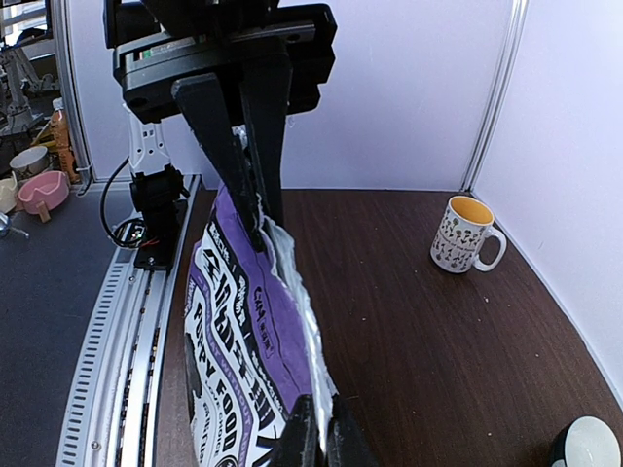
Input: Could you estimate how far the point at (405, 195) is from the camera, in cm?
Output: 78.2 cm
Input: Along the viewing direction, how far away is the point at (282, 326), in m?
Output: 0.131 m
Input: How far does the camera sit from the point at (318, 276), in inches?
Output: 21.3 in
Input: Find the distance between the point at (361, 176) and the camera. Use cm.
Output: 82.3 cm
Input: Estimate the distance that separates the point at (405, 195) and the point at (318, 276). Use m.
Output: 0.360 m
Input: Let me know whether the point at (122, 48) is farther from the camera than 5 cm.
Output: yes
